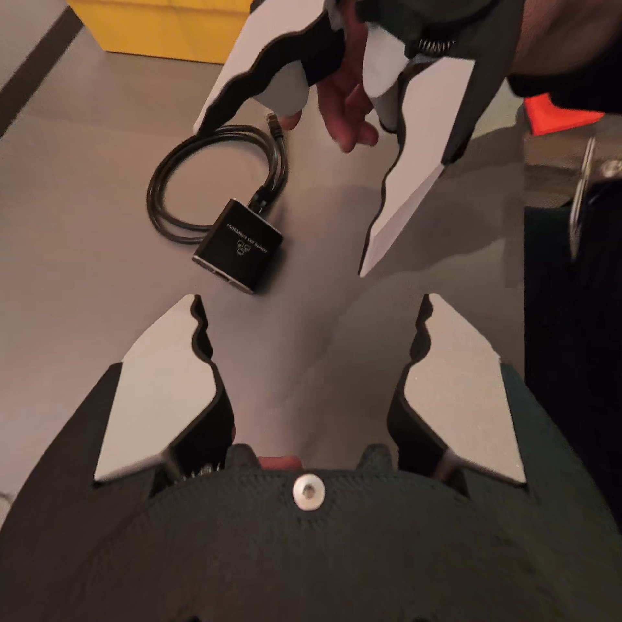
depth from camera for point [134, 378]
7.7 cm
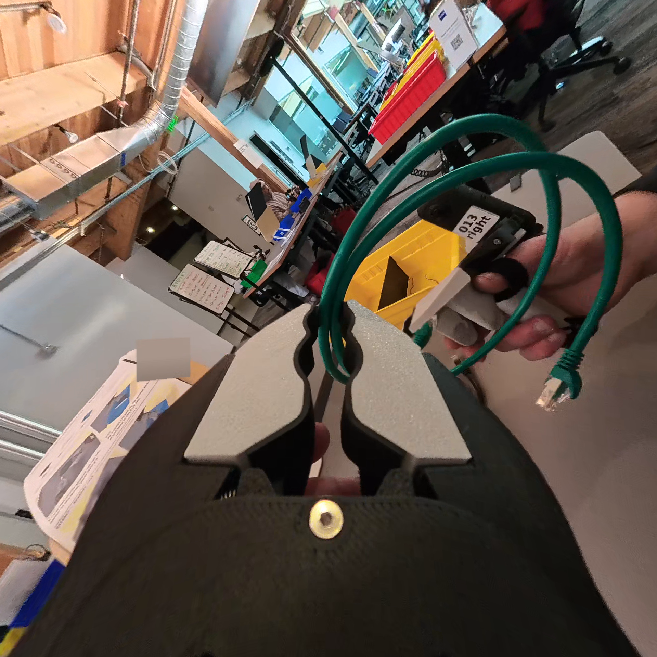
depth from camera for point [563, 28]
152.7 cm
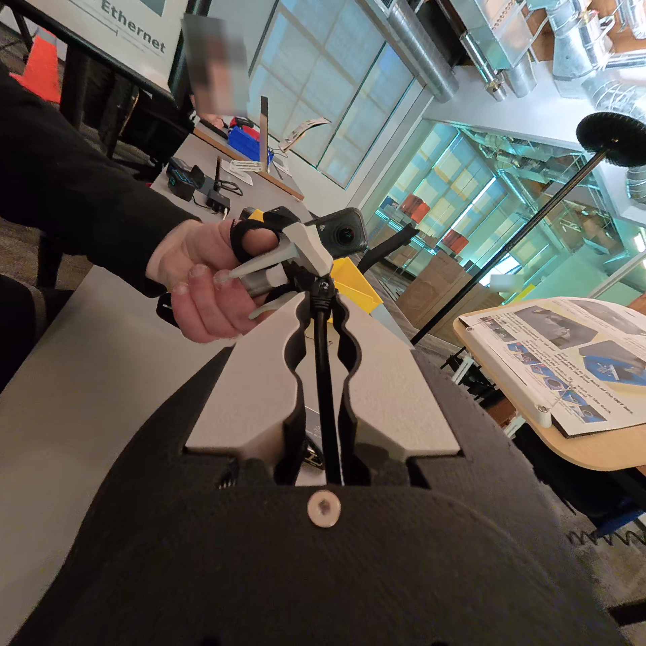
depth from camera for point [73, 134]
26.2 cm
